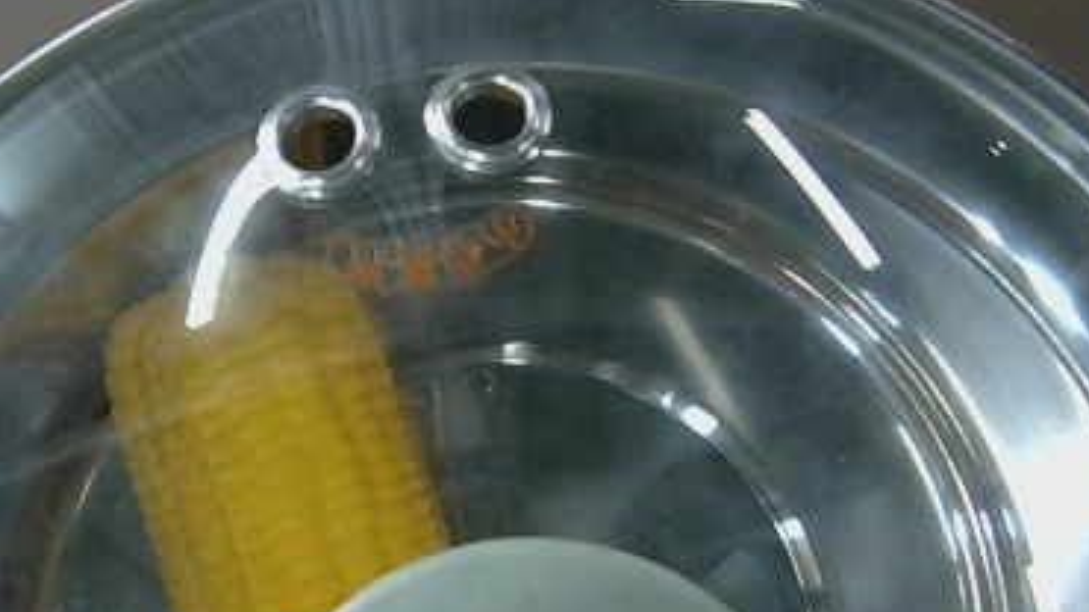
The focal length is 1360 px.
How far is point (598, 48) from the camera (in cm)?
19.5
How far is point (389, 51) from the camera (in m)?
0.195
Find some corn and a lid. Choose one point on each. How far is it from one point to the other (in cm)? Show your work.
Corn: pixel (275, 460), depth ≈ 22.4 cm
Lid: pixel (404, 239), depth ≈ 21.7 cm
Difference in the image plane ≈ 4.2 cm
Depth difference = 22.4 − 21.7 = 0.7 cm
Total distance = √(difference in the image plane² + depth difference²) = √(4.2² + 0.7²) = 4.3 cm
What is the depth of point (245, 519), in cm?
22.6
